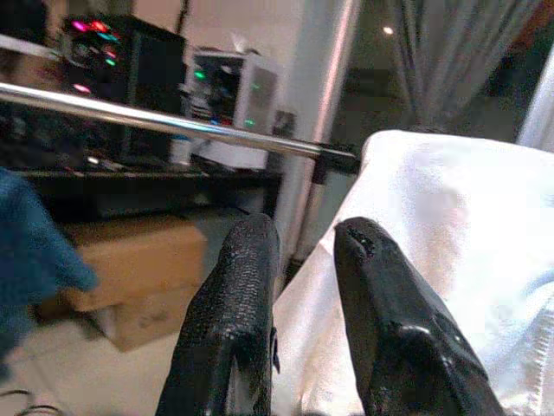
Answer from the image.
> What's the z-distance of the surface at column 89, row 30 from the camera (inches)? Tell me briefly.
The range from the camera to the surface at column 89, row 30 is 39 inches.
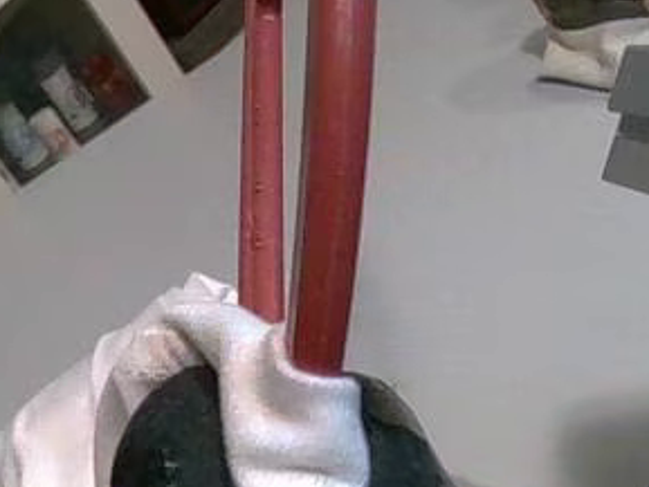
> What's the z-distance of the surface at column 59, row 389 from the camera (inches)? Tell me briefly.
The range from the camera to the surface at column 59, row 389 is 18 inches.
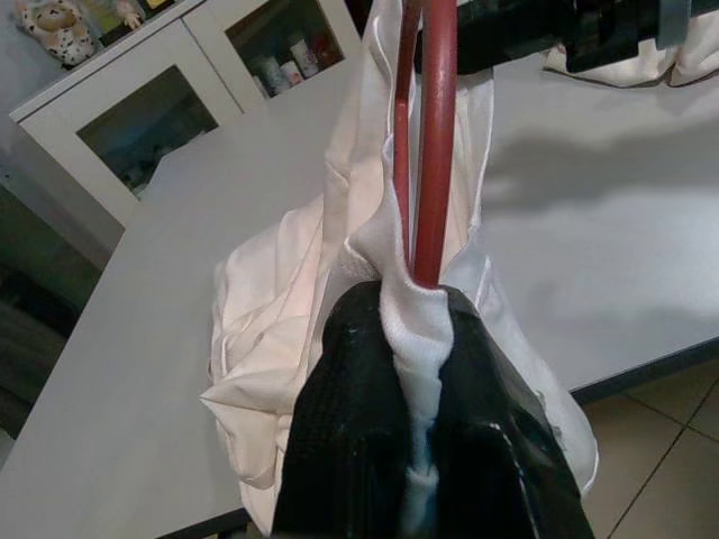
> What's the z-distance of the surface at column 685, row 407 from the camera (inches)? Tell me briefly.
The range from the camera to the surface at column 685, row 407 is 34 inches.
